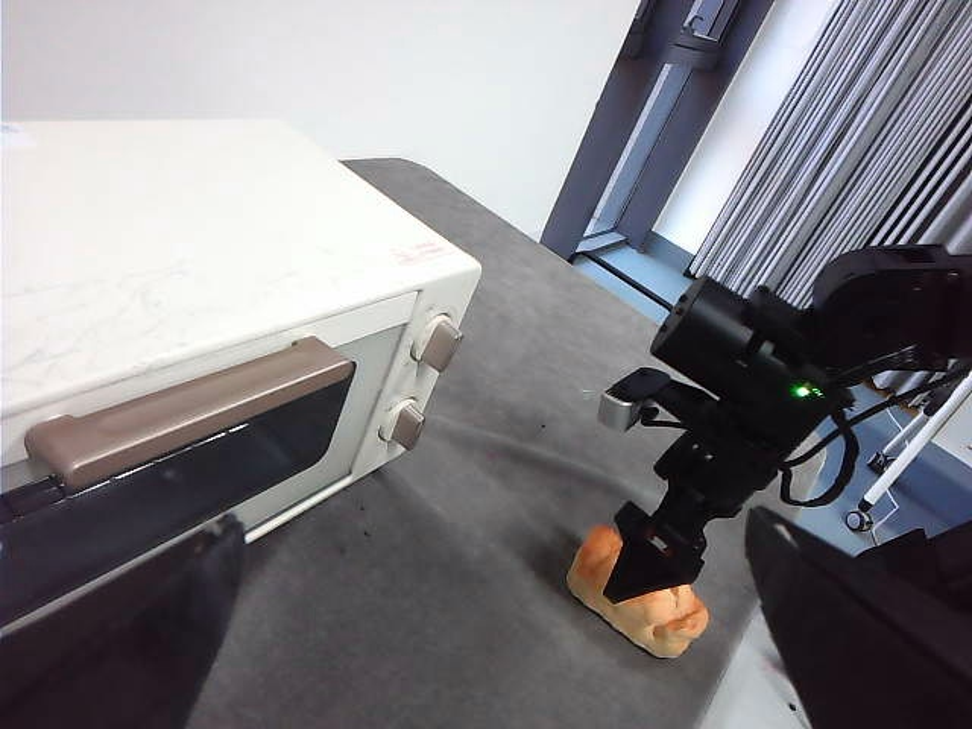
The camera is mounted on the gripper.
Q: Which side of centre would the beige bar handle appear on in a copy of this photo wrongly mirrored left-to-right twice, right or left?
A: Left.
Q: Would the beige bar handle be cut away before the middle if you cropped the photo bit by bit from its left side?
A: Yes.
